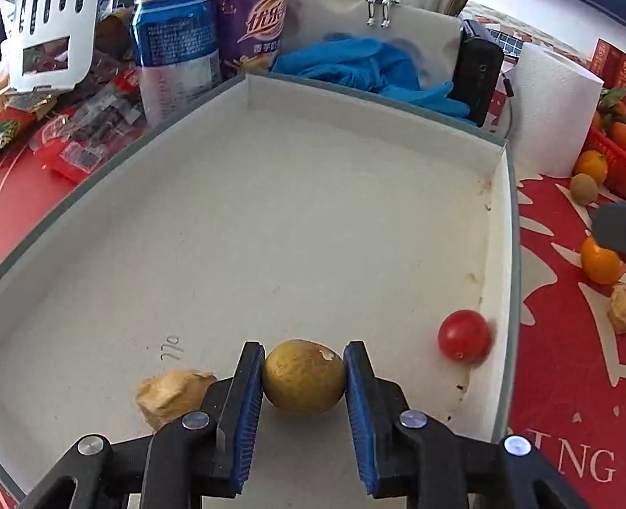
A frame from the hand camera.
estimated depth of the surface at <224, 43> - 0.23 m
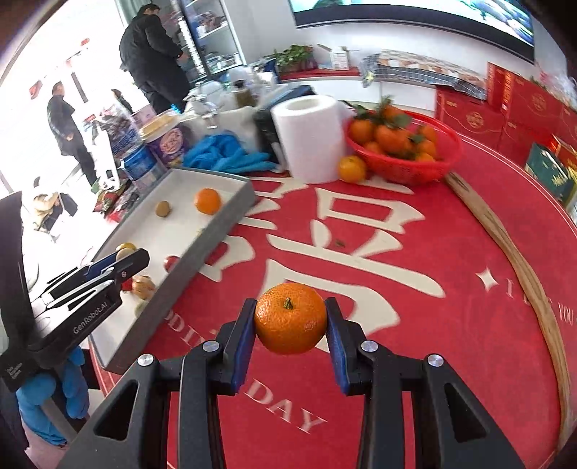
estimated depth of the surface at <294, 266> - 0.21 m
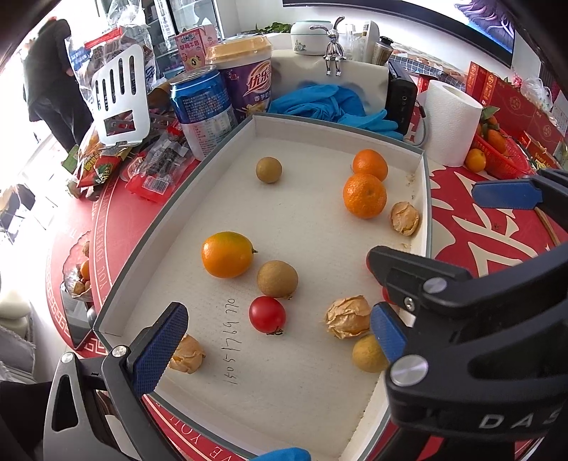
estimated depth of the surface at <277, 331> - 0.13 m
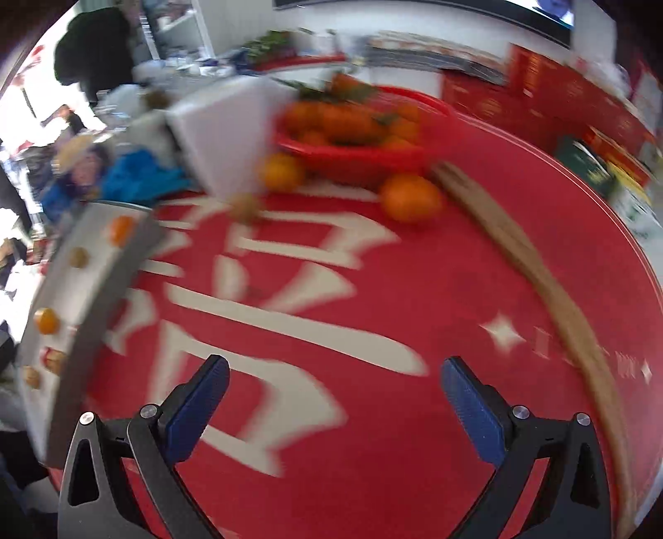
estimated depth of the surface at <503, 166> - 0.21 m
